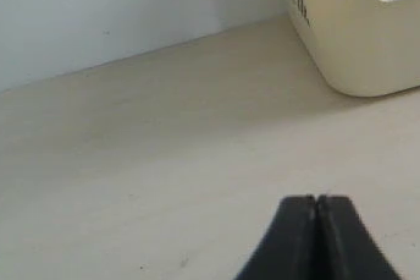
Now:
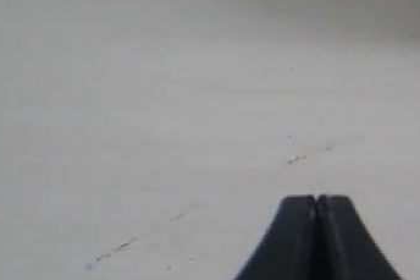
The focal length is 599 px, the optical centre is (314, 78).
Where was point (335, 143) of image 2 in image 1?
[188, 257]
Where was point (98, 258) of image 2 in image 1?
out of view
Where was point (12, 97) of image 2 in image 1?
out of view
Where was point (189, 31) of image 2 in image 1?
[16, 192]
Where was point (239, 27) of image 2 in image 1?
[70, 170]
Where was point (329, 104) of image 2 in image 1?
[175, 218]
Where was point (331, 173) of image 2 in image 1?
out of view
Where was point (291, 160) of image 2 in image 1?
out of view
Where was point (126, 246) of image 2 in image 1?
out of view
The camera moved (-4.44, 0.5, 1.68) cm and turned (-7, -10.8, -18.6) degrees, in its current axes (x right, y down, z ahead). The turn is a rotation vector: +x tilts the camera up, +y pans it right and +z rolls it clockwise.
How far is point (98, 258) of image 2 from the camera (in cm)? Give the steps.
Same point in image 1: out of view, so can't triangulate
Depth by eye ≈ 31.3 cm
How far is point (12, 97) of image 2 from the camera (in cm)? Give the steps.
Same point in image 1: out of view, so can't triangulate
Depth by eye ≈ 42.0 cm
